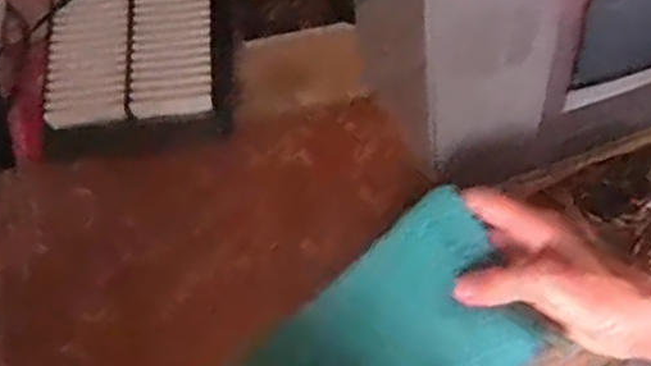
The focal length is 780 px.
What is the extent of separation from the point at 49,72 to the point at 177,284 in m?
0.216

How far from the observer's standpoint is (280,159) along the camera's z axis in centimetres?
64.8

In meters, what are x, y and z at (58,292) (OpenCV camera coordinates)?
(-0.207, 0.085, 0.630)

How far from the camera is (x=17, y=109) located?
67.7 centimetres

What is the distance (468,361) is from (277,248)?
8.33 inches

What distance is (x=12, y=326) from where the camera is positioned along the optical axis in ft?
2.035

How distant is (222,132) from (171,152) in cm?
4.6

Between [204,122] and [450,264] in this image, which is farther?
[204,122]

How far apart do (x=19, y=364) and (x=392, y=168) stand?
0.317m

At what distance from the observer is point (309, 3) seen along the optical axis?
2.310ft

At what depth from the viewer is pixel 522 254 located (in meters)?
0.462

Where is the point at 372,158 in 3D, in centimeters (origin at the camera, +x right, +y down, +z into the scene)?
(3.9, -2.0, 62.8)

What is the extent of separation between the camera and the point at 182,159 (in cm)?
66.5

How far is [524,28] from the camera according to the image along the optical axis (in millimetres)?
441

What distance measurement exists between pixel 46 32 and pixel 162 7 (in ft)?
0.327

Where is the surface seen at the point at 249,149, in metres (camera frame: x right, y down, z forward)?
(-0.062, -0.029, 0.657)

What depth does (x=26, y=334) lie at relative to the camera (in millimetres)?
616

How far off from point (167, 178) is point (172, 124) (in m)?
0.046

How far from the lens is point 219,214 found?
2.122 ft
